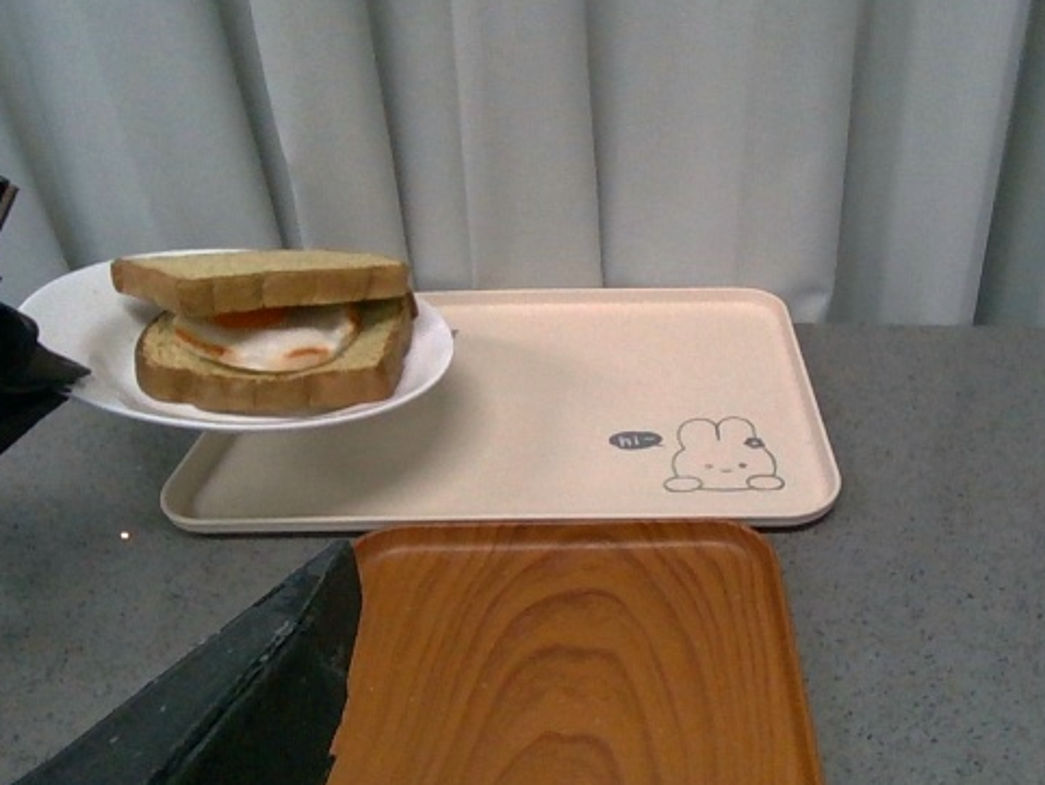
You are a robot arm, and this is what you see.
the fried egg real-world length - 8 centimeters.
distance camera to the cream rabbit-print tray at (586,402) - 56 centimeters.
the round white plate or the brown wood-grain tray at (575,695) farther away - The round white plate.
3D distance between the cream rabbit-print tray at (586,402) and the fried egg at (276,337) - 20 centimeters.
